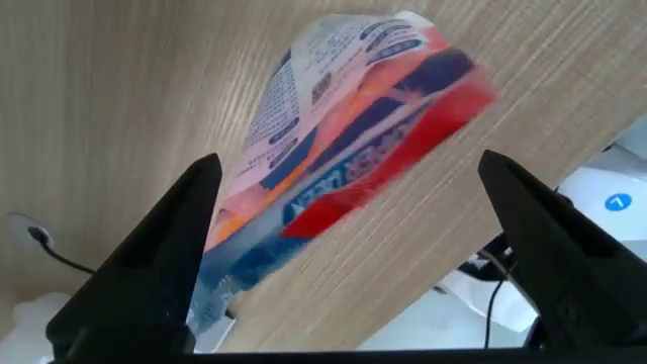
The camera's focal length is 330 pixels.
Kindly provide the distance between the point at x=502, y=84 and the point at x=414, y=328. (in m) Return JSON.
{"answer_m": 1.418}

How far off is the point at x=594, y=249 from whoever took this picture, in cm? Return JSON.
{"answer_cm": 7.6}

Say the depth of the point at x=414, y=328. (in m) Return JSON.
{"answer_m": 1.412}

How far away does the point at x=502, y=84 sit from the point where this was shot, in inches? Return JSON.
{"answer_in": 8.1}

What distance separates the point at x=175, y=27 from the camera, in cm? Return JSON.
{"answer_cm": 23.3}

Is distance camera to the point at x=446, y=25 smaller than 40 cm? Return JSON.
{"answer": true}

